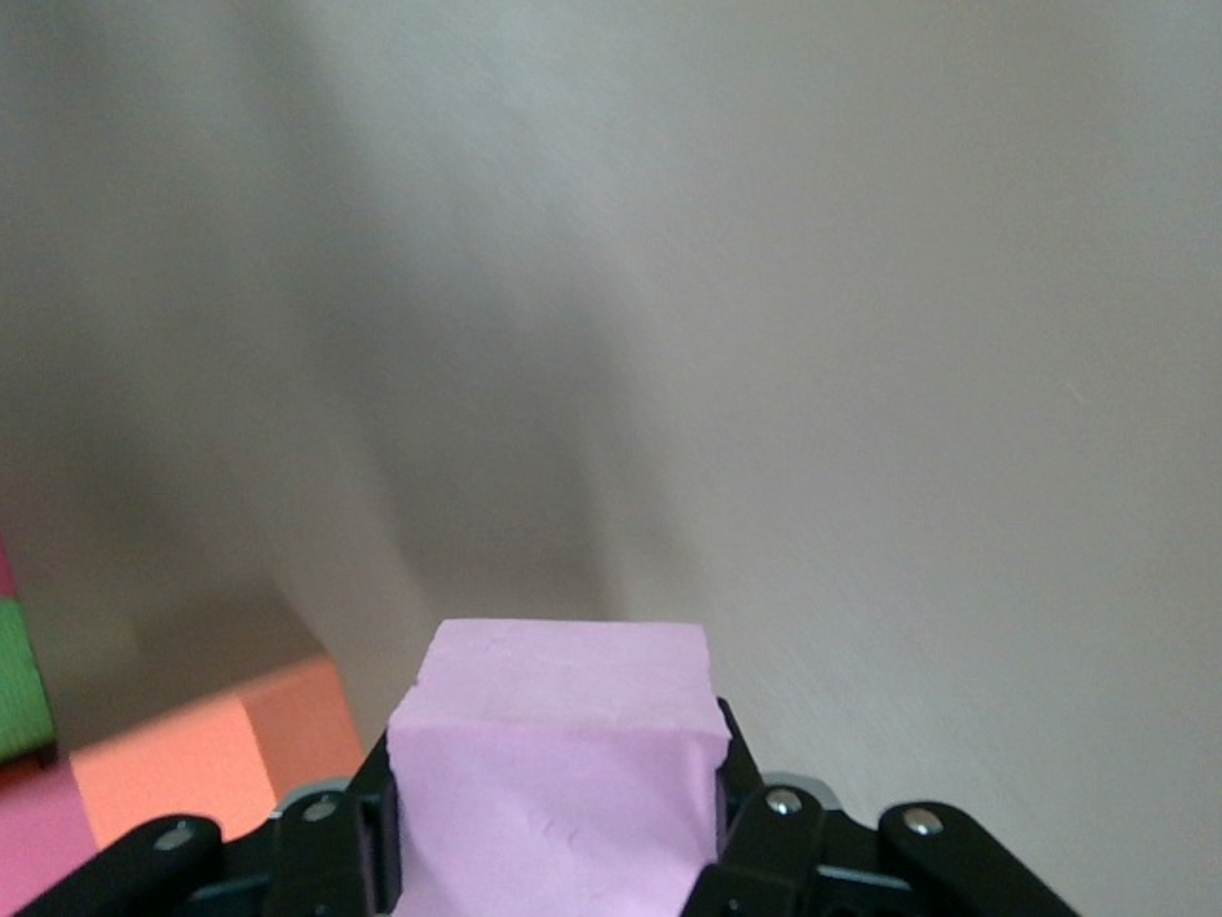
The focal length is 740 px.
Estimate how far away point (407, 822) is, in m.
0.128
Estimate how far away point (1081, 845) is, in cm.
26.8
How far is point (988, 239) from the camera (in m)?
0.279
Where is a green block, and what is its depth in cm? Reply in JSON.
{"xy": [20, 673], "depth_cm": 28.8}
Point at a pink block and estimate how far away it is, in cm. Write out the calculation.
Pixel: (558, 746)
Opposite edges: (392, 768), (715, 768)
Apparent size = 715 − 392 = 323 px
True size ≈ 5.6 cm
Distance from the camera = focal length × true size / apparent size = 740 × 5.6 / 323 = 12.8 cm
